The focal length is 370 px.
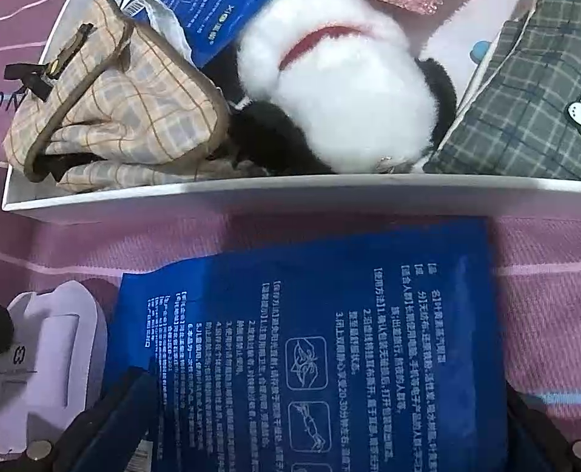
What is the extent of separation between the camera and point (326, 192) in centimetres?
9.1

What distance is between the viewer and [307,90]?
0.096 m

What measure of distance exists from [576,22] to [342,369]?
0.115m

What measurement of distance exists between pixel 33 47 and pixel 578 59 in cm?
26.8

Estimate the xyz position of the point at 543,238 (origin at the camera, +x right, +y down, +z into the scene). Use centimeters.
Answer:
(7.5, 0.0, 9.2)

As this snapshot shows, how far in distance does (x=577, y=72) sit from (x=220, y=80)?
0.105 metres

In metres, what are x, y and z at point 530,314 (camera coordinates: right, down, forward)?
(0.066, 0.021, 0.086)

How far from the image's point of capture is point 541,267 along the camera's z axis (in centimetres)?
9.0

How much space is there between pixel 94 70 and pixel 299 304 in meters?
0.102

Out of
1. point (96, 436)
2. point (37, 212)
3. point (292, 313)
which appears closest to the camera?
point (96, 436)

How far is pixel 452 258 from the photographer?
3.37 inches

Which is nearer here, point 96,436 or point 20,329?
point 96,436

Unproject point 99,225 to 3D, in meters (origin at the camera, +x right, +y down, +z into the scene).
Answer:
(-0.074, -0.005, 0.132)

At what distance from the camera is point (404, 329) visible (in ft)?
0.271

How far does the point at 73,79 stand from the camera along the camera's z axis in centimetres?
10.7

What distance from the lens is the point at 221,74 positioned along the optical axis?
109 mm

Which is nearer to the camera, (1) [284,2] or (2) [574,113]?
(2) [574,113]

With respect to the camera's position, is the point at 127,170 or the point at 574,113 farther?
the point at 127,170

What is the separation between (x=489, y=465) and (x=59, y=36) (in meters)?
0.232

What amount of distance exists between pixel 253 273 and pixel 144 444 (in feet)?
0.201

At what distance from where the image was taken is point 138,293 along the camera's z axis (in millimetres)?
113

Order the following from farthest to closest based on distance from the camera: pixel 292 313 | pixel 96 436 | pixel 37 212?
pixel 37 212, pixel 292 313, pixel 96 436

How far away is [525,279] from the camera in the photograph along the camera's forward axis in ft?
0.297
